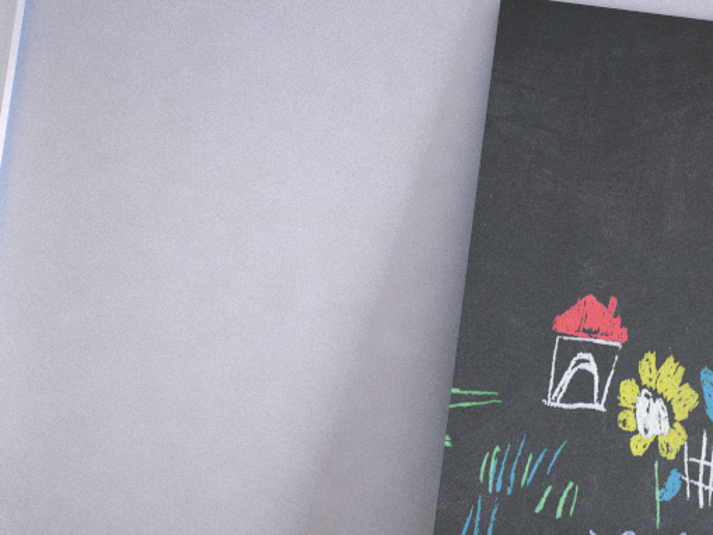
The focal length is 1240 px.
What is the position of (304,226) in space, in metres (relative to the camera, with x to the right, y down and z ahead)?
(-0.14, -0.11, 3.37)

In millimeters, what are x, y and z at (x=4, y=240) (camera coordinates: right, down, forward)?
(-951, -73, 3414)

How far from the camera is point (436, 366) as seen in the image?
332 centimetres

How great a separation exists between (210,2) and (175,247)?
680 mm

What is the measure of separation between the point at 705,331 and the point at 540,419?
0.49m

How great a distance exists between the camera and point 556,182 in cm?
326

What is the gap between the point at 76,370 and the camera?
3.37 m

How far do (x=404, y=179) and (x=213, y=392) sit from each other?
77 cm

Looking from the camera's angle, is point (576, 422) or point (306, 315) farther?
point (306, 315)

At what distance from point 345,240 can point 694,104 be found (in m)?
1.00

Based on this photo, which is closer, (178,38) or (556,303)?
(556,303)

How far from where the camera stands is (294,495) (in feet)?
10.9

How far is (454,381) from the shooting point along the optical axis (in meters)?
3.18

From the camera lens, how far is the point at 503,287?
127 inches

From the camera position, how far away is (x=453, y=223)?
3351 mm

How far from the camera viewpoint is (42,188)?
3418 millimetres

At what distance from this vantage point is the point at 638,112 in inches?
129

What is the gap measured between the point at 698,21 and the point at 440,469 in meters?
1.39

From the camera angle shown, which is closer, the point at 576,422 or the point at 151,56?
the point at 576,422

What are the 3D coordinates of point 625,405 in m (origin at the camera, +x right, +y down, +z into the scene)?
(0.69, 0.35, 3.15)

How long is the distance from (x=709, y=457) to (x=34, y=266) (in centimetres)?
186
